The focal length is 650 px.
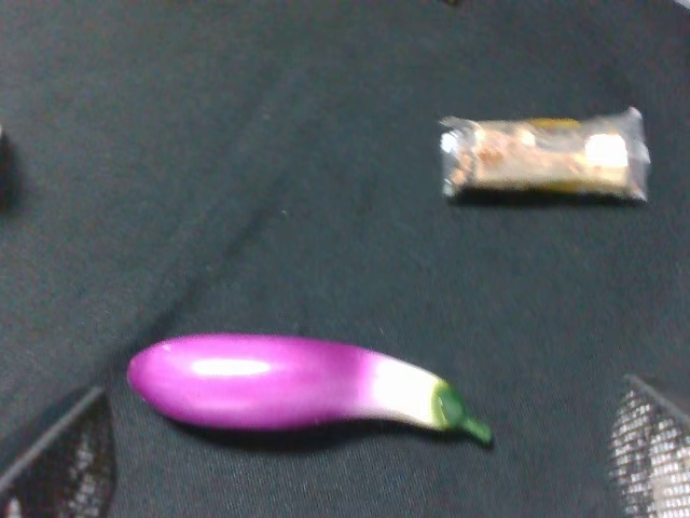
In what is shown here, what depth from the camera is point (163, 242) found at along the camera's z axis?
40.6 centimetres

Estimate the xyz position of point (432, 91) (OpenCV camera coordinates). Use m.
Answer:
(0.058, -0.116, 0.449)

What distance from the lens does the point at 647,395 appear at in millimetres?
106

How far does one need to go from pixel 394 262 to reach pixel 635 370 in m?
0.160

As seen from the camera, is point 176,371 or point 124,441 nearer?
point 124,441

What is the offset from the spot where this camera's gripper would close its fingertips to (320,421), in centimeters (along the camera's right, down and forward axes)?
(-1.7, 5.6, 23.1)

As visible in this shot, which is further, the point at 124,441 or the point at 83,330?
the point at 83,330

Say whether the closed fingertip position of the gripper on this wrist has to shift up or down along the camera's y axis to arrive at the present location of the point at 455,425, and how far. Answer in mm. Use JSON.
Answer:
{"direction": "down", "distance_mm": 62}

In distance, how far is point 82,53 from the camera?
439mm

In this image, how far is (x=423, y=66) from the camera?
1.488ft

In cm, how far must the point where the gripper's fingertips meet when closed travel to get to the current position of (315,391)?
22.7

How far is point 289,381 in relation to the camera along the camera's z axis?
342mm

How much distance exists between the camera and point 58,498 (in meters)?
0.084

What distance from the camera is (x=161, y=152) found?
423mm

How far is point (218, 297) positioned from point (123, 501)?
30.0 centimetres

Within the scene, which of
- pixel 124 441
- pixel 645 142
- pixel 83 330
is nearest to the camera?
pixel 124 441

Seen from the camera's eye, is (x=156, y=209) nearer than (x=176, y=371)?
No

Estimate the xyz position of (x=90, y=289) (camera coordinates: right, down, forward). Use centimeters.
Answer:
(-15.4, 1.7, 39.5)

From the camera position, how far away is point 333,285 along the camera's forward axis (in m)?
0.406

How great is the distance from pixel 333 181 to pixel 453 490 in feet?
0.658

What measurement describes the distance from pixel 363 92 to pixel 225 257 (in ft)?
0.481

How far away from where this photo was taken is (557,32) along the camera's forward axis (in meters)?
0.469

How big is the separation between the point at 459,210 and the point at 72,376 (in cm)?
25.4

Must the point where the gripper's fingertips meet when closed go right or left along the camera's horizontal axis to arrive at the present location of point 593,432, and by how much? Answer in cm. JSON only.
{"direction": "right", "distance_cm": 4.0}

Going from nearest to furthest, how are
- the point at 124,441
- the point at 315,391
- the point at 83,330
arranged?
the point at 124,441, the point at 315,391, the point at 83,330

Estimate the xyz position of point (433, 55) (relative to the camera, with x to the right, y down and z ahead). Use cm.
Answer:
(6.0, -14.2, 45.7)

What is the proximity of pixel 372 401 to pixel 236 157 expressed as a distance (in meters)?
0.181
